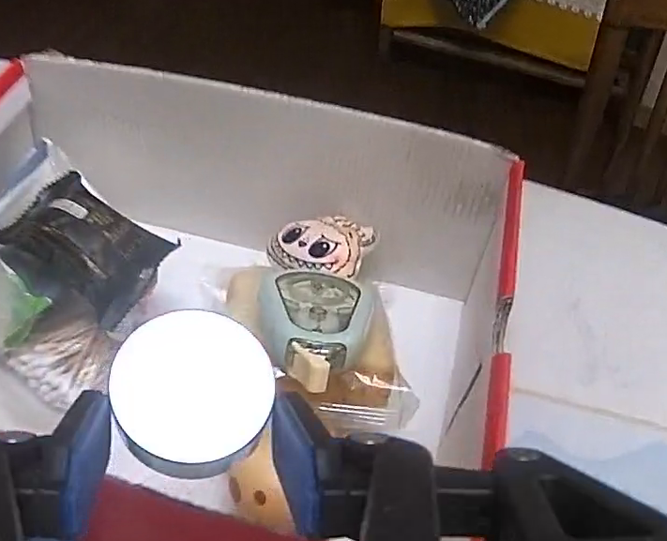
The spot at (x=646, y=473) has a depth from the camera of 342 mm.
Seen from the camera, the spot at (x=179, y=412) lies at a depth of 139 mm.
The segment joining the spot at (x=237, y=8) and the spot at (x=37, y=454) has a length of 2200 mm.
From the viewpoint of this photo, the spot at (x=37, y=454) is 97 mm away.
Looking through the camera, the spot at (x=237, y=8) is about 2106 mm away.
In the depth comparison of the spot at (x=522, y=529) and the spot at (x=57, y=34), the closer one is the spot at (x=522, y=529).
